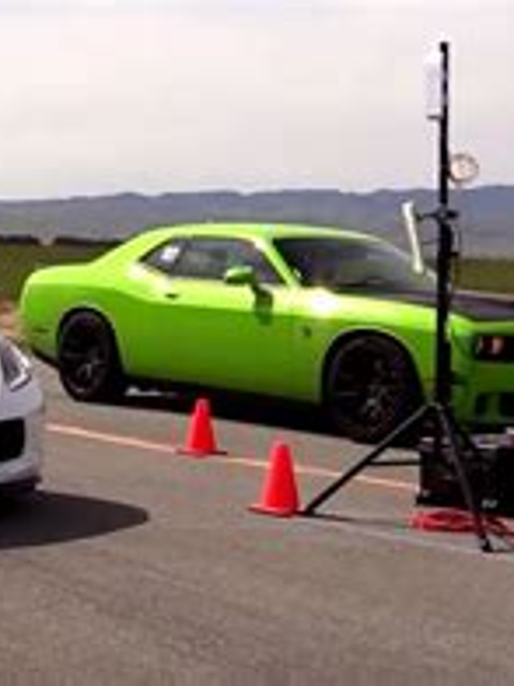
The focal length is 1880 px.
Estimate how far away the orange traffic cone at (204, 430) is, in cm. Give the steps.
Edge pixels: (196, 398), (210, 456)
Actual size ≈ 34.4 cm
Apparent size = √((210 − 196)² + (456 − 398)²) = 60 px
Distance from the camera = focal length × actual size ÷ apparent size = 1880 × 34.4 ÷ 60 = 1077.9 cm
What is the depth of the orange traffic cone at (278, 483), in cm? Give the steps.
Edge pixels: (287, 442), (261, 514)
Actual size ≈ 34.1 cm
Apparent size = √((287 − 261)² + (514 − 442)²) = 77 px
Distance from the camera = focal length × actual size ÷ apparent size = 1880 × 34.1 ÷ 77 = 832.6 cm
